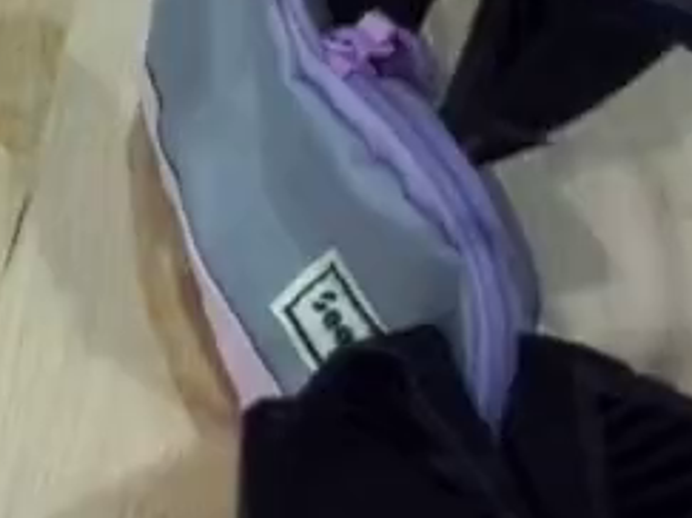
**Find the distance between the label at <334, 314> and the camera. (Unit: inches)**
8.2 inches

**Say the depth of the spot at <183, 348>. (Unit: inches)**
11.2 inches

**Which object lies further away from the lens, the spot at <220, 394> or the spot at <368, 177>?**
The spot at <220, 394>

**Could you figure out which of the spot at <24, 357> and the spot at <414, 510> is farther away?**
The spot at <24, 357>

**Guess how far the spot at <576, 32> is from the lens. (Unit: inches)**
7.2 inches

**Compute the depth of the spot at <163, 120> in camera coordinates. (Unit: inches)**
10.1 inches

